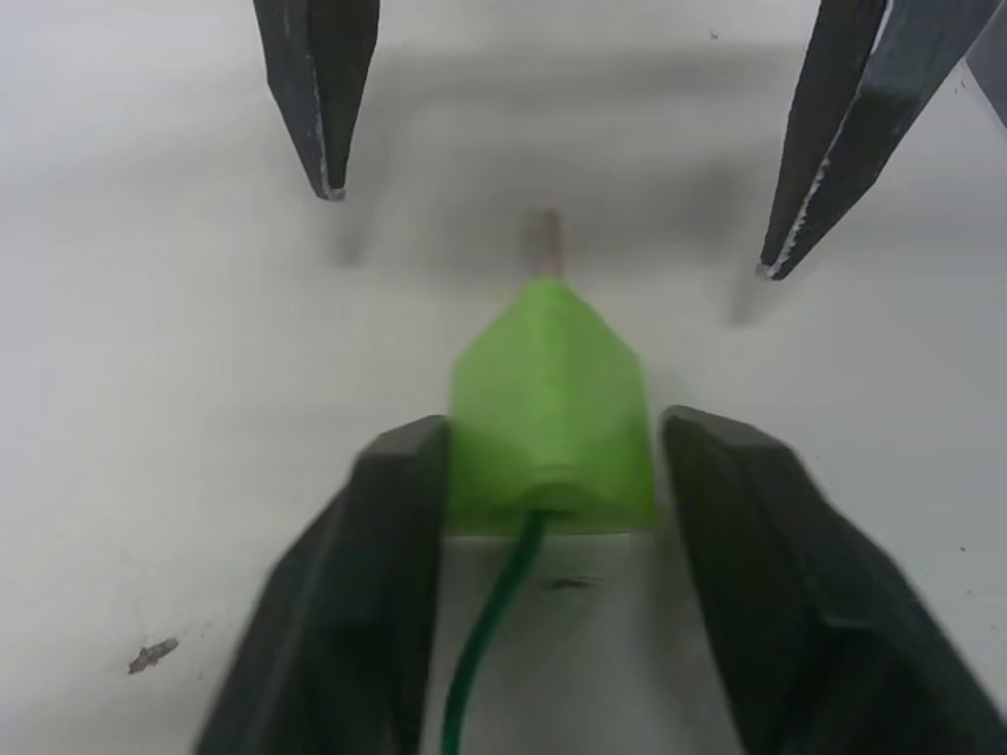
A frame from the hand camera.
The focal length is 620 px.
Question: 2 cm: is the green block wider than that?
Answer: yes

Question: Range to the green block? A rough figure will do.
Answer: 8 cm

